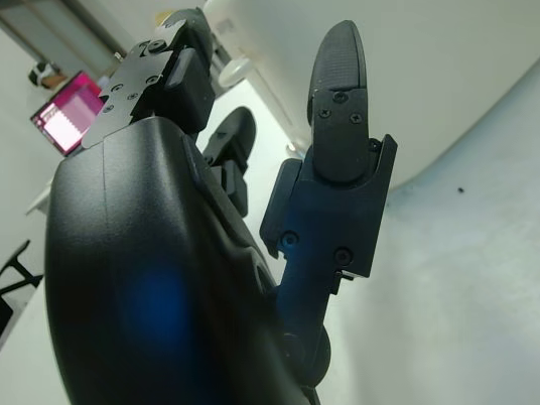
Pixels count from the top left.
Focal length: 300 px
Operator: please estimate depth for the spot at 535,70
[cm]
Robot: 19.6
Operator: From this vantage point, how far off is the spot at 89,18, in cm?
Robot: 337.5
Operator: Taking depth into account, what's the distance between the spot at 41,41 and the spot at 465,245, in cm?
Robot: 389.7
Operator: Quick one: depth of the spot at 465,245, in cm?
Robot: 15.5
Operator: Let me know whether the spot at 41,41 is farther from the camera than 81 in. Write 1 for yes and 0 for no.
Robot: 1
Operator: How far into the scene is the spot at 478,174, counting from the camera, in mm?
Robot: 176
